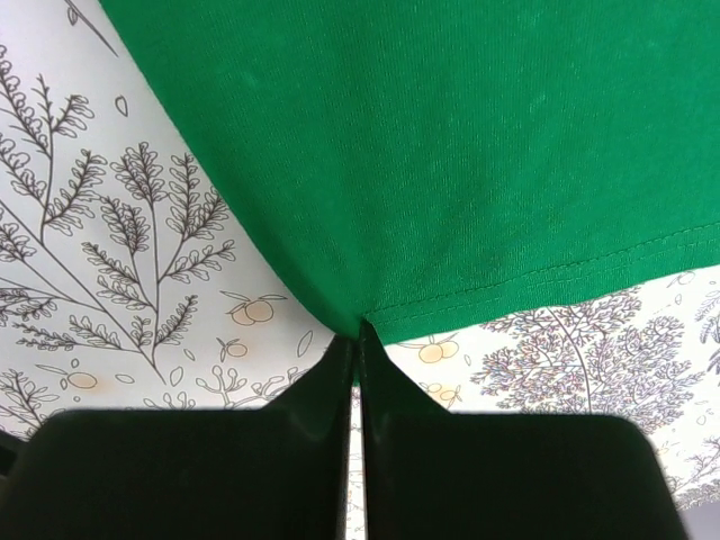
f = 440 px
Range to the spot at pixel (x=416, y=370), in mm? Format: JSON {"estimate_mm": 170}
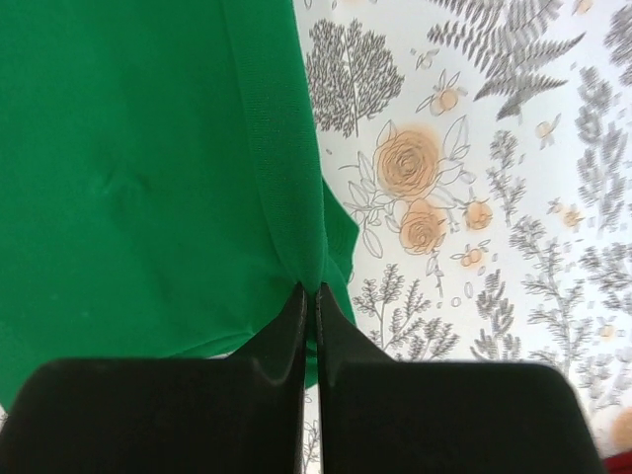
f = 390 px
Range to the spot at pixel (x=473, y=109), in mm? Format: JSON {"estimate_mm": 226}
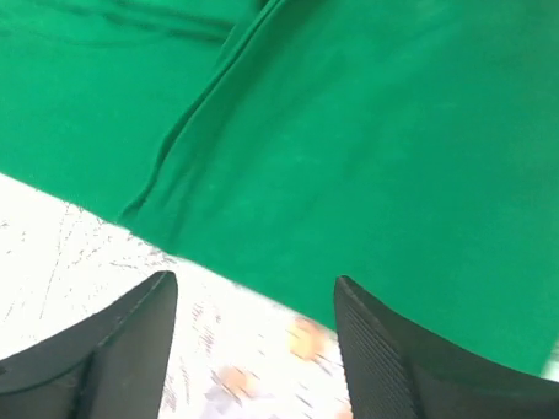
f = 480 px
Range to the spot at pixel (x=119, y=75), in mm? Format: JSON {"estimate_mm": 243}
